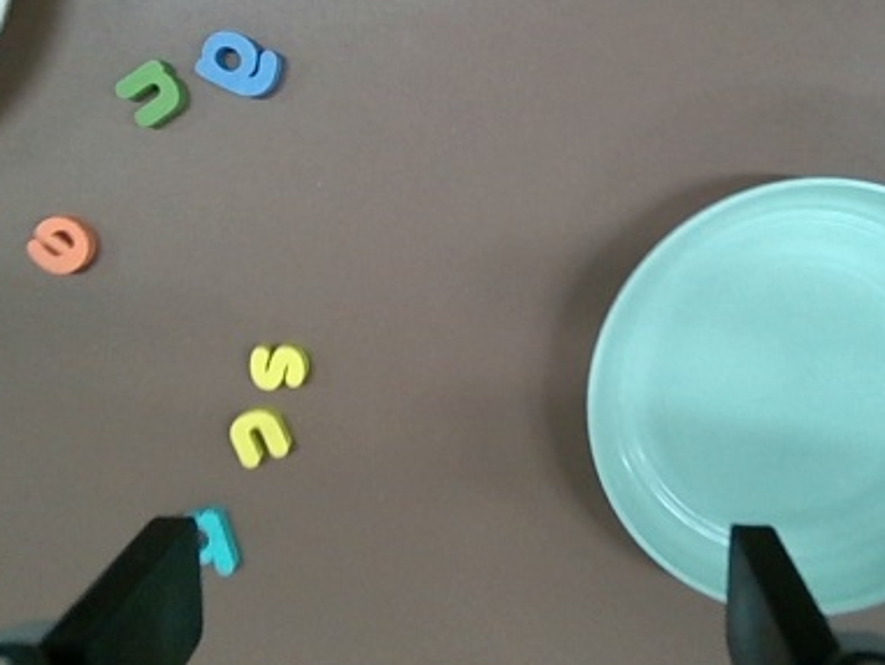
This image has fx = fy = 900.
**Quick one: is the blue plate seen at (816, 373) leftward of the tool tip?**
No

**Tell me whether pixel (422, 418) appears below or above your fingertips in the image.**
Above

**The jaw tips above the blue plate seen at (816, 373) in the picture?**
No

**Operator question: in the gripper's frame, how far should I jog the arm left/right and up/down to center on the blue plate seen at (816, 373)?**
144 mm to the right, 41 mm down

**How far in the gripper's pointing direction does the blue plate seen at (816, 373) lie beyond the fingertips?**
243 mm

